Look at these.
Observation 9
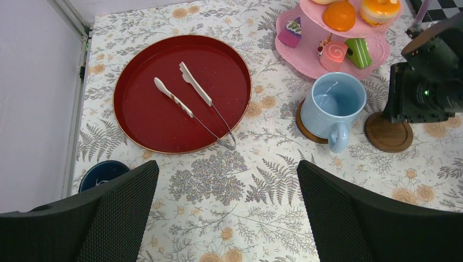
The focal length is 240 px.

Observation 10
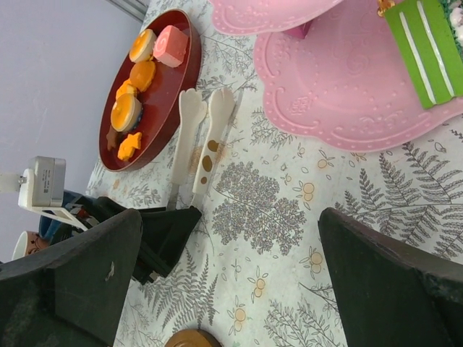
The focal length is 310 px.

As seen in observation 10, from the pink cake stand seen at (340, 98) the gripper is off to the left.
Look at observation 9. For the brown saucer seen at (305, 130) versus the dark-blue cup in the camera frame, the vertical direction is up.
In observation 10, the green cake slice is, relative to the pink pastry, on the right.
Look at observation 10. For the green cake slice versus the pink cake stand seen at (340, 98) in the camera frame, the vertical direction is up.
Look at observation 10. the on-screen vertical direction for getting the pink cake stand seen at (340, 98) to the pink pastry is up
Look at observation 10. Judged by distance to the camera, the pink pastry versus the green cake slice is farther.
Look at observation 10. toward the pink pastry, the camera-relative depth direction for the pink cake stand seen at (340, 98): farther
